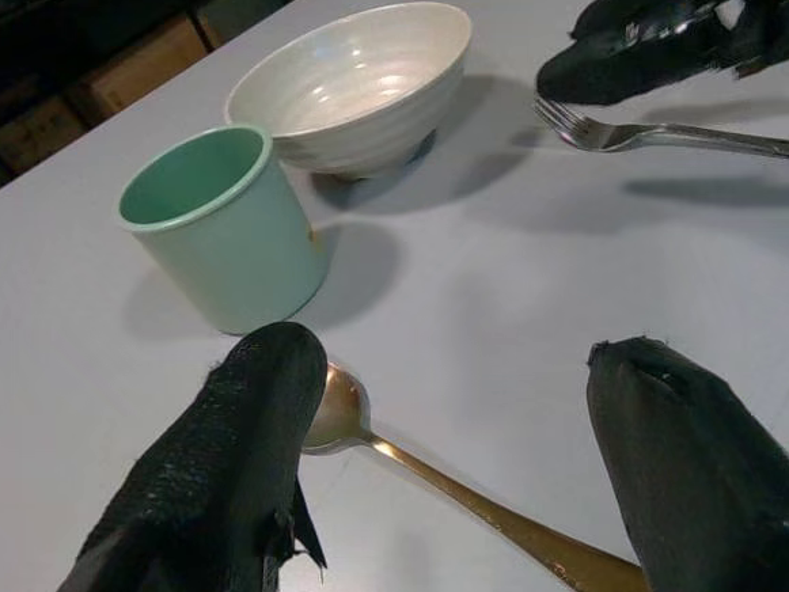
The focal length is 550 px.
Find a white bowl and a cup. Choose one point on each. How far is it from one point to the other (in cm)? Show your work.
White bowl: pixel (351, 97), depth ≈ 39.1 cm
Cup: pixel (211, 208), depth ≈ 22.5 cm
Difference across the image ≈ 11.9 cm
Depth difference = 39.1 - 22.5 = 16.6 cm
Total distance = sqrt(difference across the image^2 + depth difference^2) = sqrt(11.9^2 + 16.6^2) = 20.4 cm
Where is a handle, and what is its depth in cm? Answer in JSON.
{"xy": [610, 581], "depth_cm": 16.5}
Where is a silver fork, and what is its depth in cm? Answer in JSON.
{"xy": [576, 129], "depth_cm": 32.9}
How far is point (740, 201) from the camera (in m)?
0.257
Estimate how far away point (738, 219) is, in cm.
25.0
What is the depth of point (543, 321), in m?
0.244
